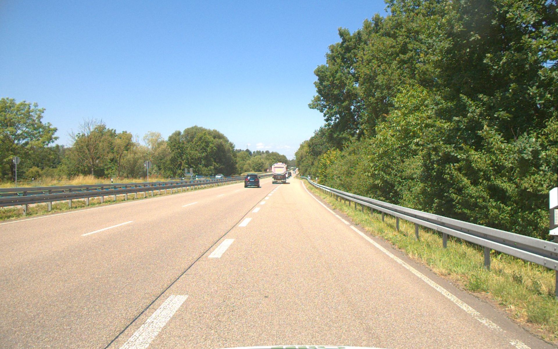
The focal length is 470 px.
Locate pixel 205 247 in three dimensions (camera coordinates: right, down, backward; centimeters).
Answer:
(-173, 159, -1033)

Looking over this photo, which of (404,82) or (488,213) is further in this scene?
(404,82)

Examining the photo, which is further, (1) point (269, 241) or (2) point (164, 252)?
(1) point (269, 241)

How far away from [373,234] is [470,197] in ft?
9.08

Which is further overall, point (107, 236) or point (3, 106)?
point (3, 106)

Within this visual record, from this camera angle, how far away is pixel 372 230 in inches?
526

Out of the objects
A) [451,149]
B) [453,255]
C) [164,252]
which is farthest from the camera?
[451,149]

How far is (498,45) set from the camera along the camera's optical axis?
1171 cm

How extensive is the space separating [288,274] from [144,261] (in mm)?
2782

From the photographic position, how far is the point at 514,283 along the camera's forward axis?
6092mm

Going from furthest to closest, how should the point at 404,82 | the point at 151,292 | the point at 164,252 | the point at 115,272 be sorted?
the point at 404,82, the point at 164,252, the point at 115,272, the point at 151,292

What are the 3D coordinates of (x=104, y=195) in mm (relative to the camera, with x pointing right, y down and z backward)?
(-9928, 1255, -25976)

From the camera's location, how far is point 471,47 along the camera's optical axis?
471 inches

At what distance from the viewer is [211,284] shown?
6.70m

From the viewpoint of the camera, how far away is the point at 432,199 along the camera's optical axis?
14.2 m

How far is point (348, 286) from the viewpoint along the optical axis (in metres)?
6.74

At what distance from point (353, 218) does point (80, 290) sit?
11.8 meters

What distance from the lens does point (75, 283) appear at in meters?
6.79

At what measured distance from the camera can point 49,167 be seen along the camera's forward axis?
52.3 metres

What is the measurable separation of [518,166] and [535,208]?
1.15 metres

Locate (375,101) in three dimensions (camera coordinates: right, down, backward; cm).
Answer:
(483, -351, -2475)

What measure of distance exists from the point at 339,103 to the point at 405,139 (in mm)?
17407

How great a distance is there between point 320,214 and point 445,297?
1354 cm
